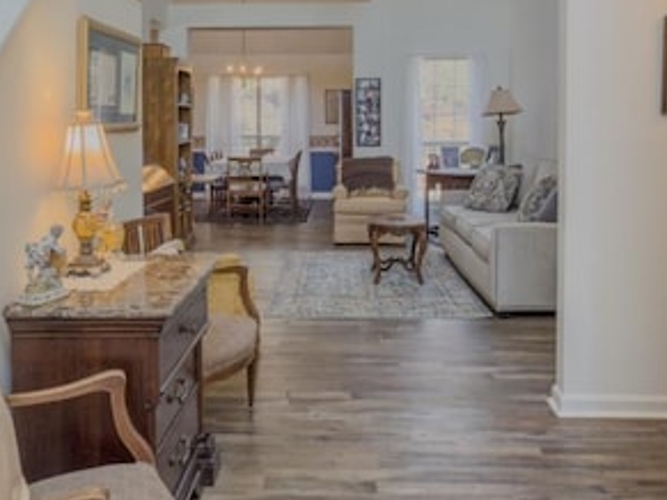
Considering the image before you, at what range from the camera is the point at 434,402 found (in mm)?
3451

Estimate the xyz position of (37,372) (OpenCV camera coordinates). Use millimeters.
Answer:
(-849, 339, 2024)

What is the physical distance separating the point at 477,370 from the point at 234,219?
19.6 feet

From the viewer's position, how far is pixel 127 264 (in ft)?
8.09

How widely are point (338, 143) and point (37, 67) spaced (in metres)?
10.7

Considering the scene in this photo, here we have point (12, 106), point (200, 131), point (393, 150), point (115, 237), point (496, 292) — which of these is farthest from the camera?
point (200, 131)

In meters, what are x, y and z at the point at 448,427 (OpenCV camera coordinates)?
(0.49, 0.75, 3.20)

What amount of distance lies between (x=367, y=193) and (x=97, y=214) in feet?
17.5

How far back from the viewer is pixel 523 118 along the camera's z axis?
7286 millimetres

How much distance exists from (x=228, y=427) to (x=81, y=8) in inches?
73.6

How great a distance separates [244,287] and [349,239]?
4.01 m

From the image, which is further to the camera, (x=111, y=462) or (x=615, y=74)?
(x=615, y=74)

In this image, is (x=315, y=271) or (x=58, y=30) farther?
(x=315, y=271)

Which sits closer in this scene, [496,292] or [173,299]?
[173,299]

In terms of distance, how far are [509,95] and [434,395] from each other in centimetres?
459

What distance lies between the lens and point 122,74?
2.82m

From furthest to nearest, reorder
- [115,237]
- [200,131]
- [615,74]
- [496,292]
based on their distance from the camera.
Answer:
[200,131], [496,292], [615,74], [115,237]

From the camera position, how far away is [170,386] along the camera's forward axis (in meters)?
2.16

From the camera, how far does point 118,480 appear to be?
1.83m

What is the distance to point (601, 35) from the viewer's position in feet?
9.97

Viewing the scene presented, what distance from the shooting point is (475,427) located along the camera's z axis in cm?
320

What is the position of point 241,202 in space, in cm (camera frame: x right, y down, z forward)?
(-127, -68, 948)

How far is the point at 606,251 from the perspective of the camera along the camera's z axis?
126 inches
